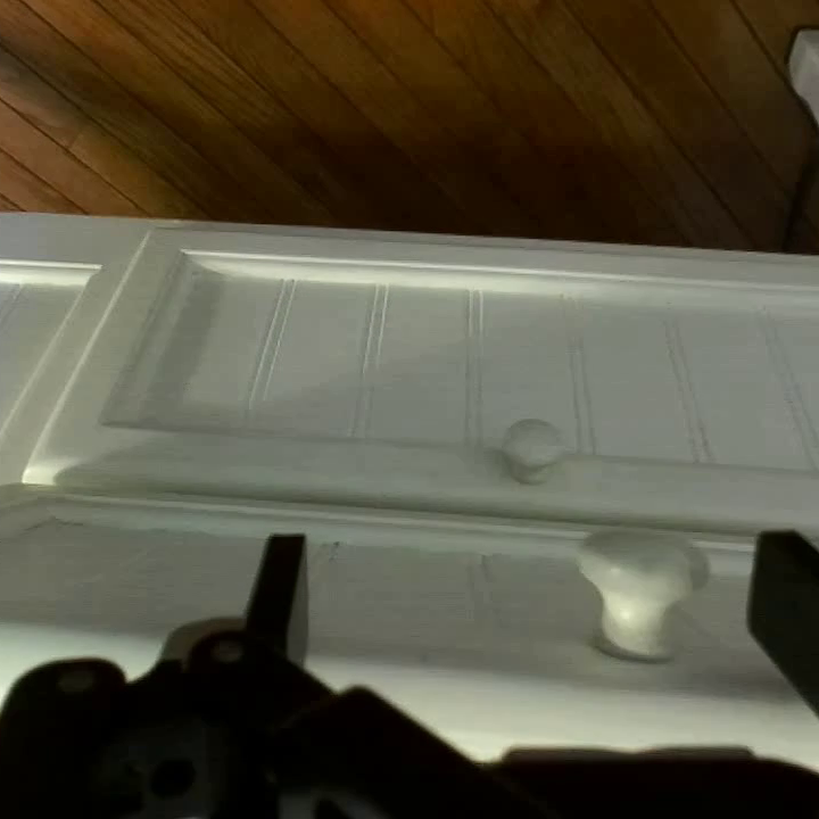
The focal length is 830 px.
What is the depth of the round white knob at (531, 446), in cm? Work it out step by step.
Actual size ≈ 2.7 cm
Edge pixels: (512, 473), (549, 424)
Size in pixels = √((549 - 512)² + (473 - 424)²) = 61 px
Distance = focal length × actual size / size in pixels = 830 × 2.7 / 61 = 36.7 cm
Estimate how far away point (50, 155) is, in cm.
93.8
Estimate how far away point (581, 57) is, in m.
0.86
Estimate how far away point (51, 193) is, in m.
0.97
